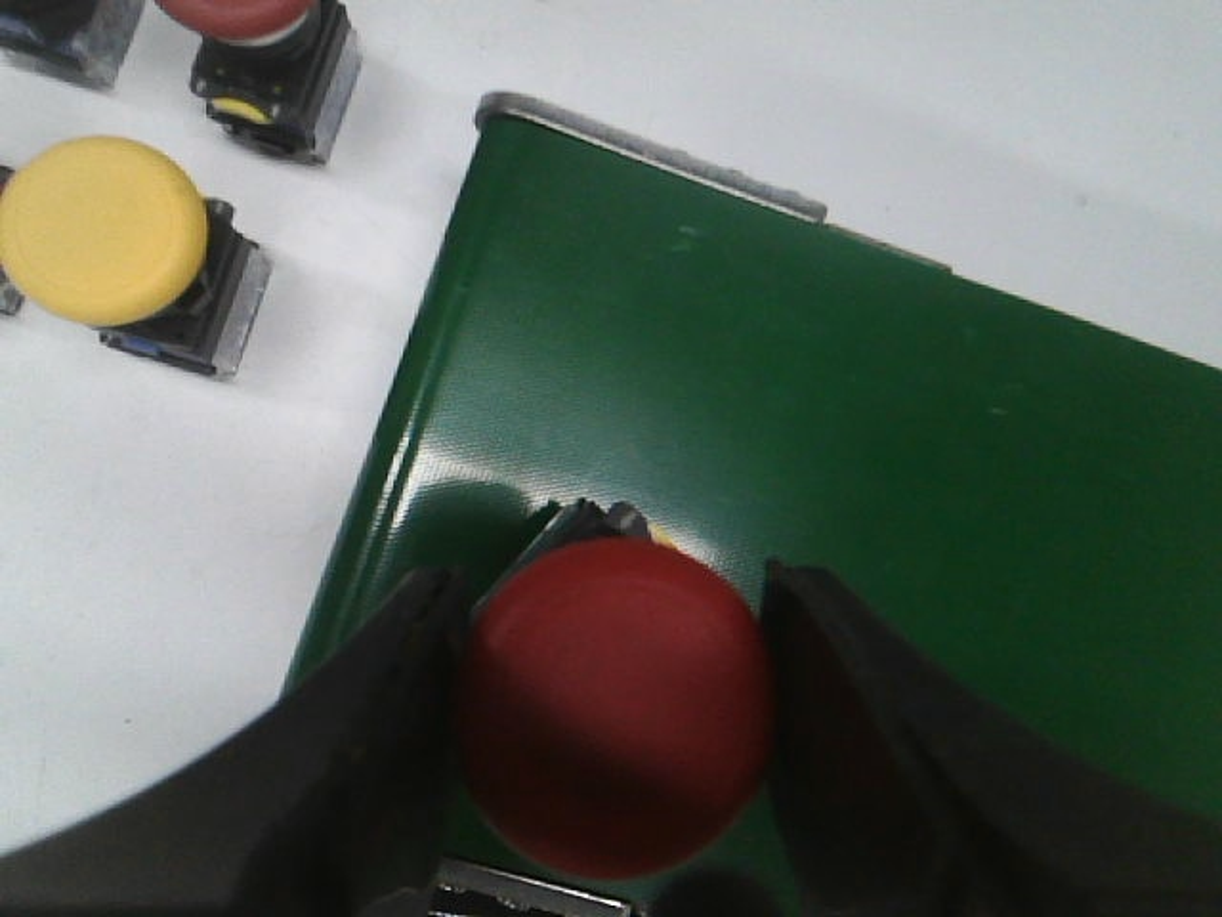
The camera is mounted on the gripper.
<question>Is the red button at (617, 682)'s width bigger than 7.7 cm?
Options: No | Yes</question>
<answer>No</answer>
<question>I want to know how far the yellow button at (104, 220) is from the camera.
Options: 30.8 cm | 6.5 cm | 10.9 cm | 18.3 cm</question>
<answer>18.3 cm</answer>
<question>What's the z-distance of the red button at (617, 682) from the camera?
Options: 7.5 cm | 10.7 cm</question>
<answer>10.7 cm</answer>
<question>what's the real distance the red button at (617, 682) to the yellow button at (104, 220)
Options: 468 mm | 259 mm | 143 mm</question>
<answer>143 mm</answer>
